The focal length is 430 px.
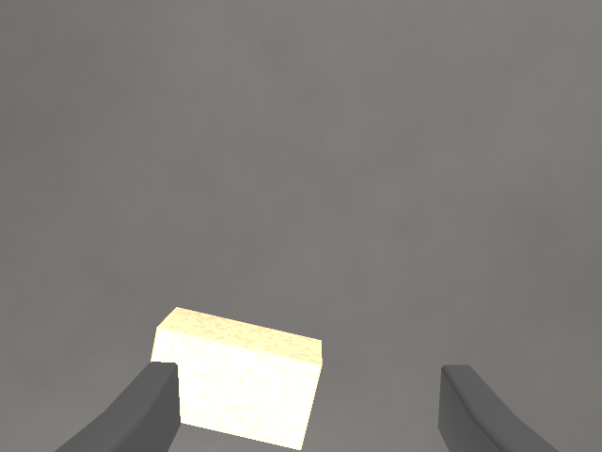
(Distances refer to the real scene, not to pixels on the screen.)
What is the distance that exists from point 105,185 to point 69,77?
0.152 feet

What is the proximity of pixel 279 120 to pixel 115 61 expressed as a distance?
0.072 meters

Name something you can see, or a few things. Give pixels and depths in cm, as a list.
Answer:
- box (241, 376): 16.7 cm

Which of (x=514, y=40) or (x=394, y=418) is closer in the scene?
(x=514, y=40)

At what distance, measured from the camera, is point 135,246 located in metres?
0.187

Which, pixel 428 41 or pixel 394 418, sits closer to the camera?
pixel 428 41

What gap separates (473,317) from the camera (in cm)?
18.6

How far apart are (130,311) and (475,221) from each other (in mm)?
156

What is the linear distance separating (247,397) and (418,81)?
14.4 centimetres

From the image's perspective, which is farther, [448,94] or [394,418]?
[394,418]

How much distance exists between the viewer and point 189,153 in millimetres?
180

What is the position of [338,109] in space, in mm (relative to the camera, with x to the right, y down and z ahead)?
(15, -48, 175)

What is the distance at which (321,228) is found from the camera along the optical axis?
0.183m

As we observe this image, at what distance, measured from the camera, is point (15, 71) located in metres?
0.178

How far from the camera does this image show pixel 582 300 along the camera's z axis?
0.183m

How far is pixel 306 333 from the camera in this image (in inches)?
7.48

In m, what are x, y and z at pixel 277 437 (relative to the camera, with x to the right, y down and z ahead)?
(-0.009, 0.085, 0.170)

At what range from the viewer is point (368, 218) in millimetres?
182
